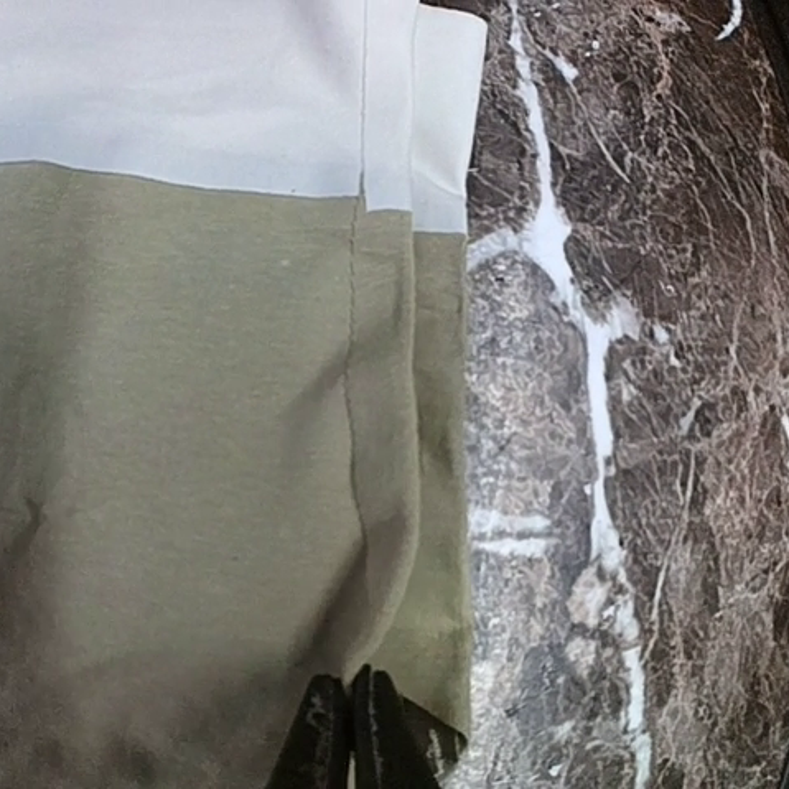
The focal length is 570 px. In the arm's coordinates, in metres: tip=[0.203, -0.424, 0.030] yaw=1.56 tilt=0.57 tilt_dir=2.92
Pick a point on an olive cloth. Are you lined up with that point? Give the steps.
Olive cloth: at (145, 310)
Spot straight below the gripper: (342, 671)
Error right in the picture ≈ -0.039 m
Error up in the picture ≈ 0.073 m
Picture right, in the arm's axes = (cos(yaw), sin(yaw)) = (cos(1.56), sin(1.56)) = (0.011, 1.000)
Picture up, in the arm's axes = (-sin(yaw), cos(yaw)) = (-1.000, 0.011)
Move = error right × picture right + error up × picture up = -0.039 × (0.011, 1.000) + 0.073 × (-1.000, 0.011) = (-0.073, -0.038) m
Target = tip + move = (0.203, -0.424) + (-0.073, -0.038) = (0.130, -0.462) m
Length of the move = √((-0.073)² + (-0.038)²) = 0.082 m
Lined up (within 0.02 m)? 0.082 ≥ 0.02, so no
